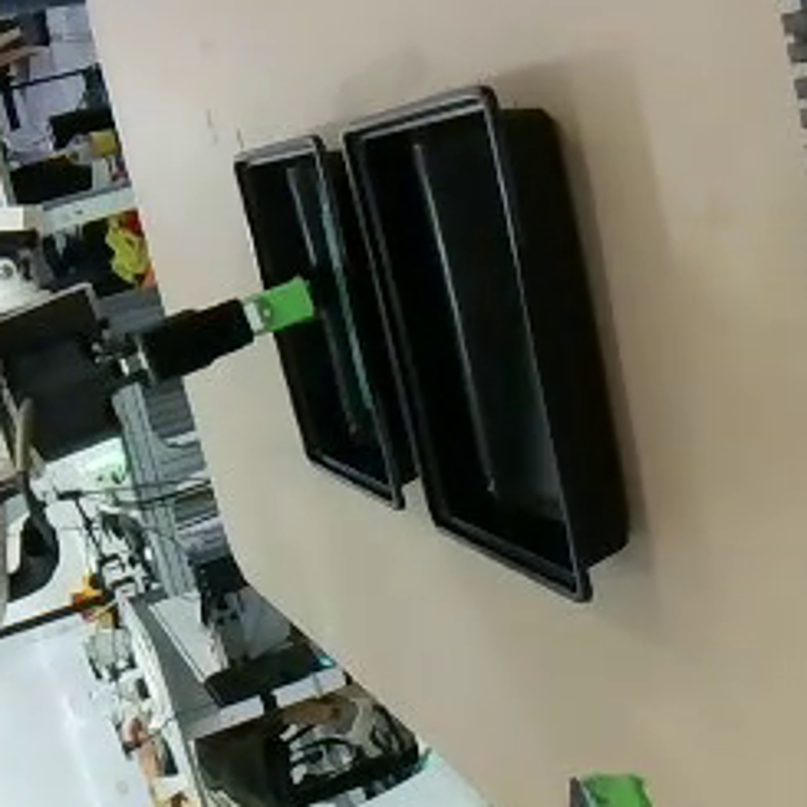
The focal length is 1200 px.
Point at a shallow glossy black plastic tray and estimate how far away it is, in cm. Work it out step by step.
Location: (459, 176)
Edge pixels: (440, 99), (557, 589)
Size in the image = √((557 − 440)² + (589 − 99)²) = 504 px
Real size ≈ 19.3 cm
Depth = focal length × real size / size in the image = 1200 × 19.3 / 504 = 46.0 cm
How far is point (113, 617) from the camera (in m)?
3.006
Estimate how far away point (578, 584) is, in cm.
43.6
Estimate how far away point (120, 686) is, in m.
2.899
